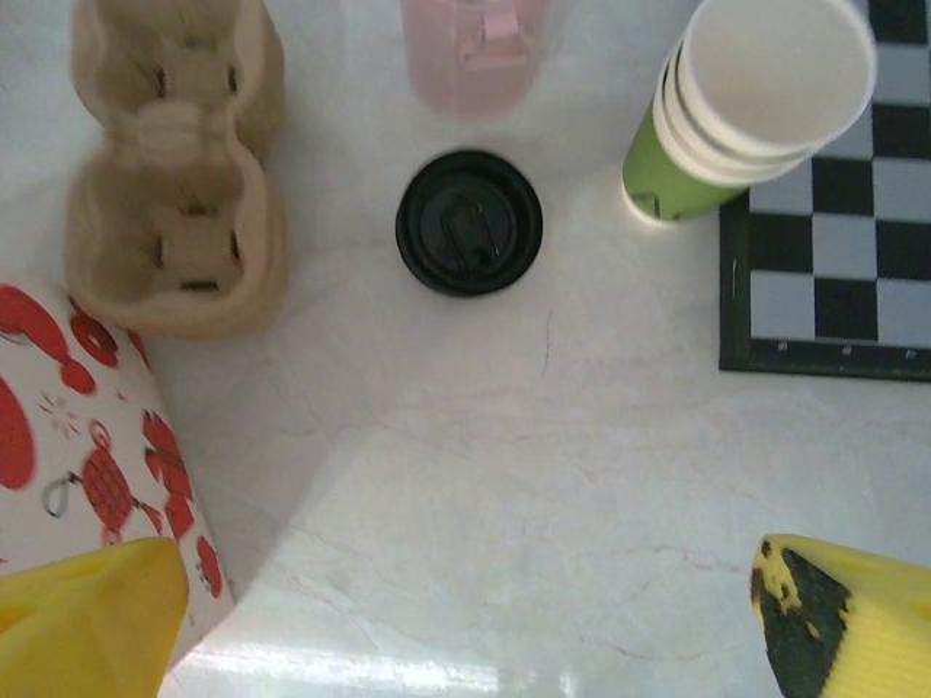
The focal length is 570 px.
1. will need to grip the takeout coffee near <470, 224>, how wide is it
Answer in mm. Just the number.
92
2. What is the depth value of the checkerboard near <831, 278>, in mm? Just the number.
354
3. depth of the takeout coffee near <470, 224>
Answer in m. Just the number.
0.366
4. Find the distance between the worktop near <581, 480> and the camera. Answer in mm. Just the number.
374
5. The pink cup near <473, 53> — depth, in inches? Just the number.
13.0
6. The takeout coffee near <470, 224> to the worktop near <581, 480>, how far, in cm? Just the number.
18.1
